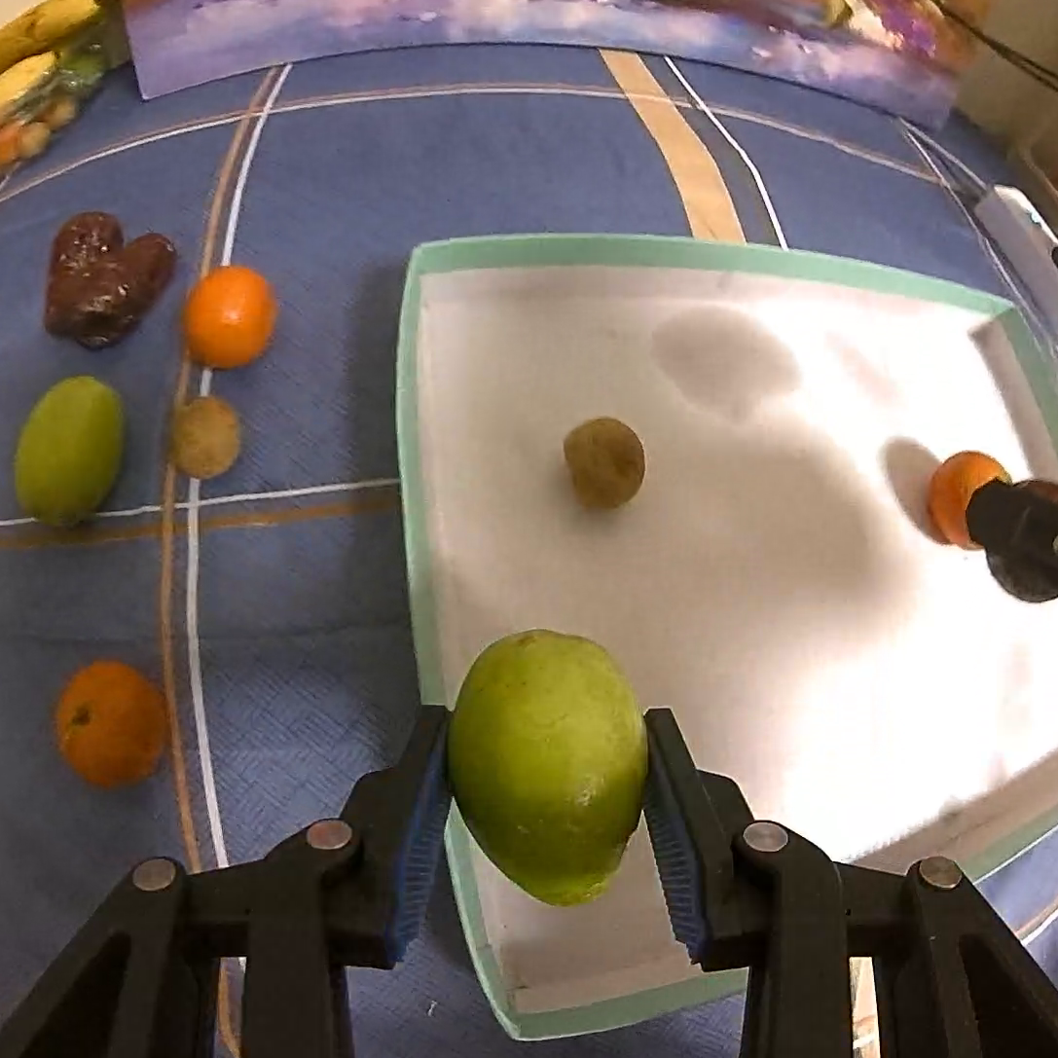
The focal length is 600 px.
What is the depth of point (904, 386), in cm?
21.5
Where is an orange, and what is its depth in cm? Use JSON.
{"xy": [110, 720], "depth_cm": 12.5}
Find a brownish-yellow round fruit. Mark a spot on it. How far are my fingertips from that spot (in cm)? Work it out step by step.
Where the fingertips would meet: pixel (537, 718), depth ~ 13.1 cm
Brownish-yellow round fruit: pixel (602, 453), depth ~ 16.4 cm
Forward = object depth - fingertip depth = 16.4 - 13.1 = 3.3 cm
Right of the fingertips ~ 1.8 cm
Down from the fingertips ~ -6.6 cm
Total distance = sqrt(forward**2 + right**2 + down**2) = sqrt(3.3**2 + 1.8**2 + (-6.6)**2) = 7.6 cm
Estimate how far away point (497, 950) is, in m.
0.143
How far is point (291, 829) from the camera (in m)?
0.147
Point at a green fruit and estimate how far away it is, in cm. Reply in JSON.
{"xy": [548, 742], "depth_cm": 9.5}
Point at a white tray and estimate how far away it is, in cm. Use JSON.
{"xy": [846, 663], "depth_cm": 17.8}
